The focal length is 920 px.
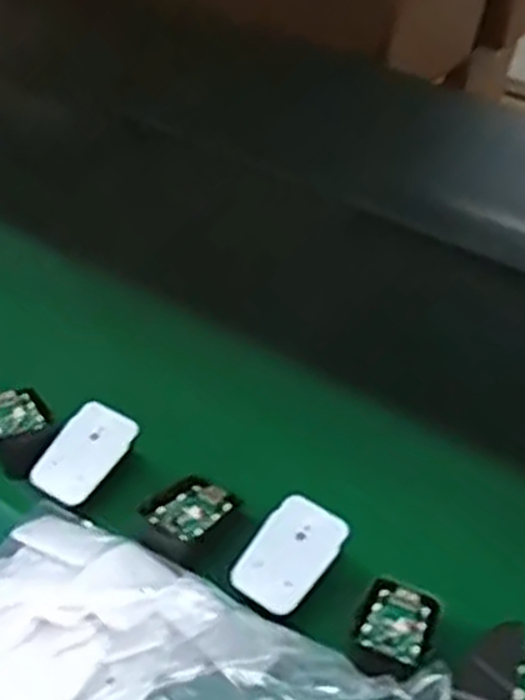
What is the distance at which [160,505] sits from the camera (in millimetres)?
562

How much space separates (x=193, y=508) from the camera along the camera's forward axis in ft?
1.866

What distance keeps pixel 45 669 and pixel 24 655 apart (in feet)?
0.043

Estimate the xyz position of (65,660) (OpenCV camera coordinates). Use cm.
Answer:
(-10.2, 16.1, 47.0)

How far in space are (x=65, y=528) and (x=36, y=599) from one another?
0.070 meters

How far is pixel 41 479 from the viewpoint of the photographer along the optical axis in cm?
57.8

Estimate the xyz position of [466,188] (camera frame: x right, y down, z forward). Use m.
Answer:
(0.266, -0.211, 1.230)

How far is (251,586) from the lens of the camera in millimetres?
532

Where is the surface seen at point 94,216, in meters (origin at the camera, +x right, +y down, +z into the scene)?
(-0.323, -0.254, 1.749)

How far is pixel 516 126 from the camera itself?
1.209m

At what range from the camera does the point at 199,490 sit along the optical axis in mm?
585

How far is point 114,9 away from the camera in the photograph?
166.1 centimetres

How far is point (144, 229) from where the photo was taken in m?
1.750

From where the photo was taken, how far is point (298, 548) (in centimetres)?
54.2
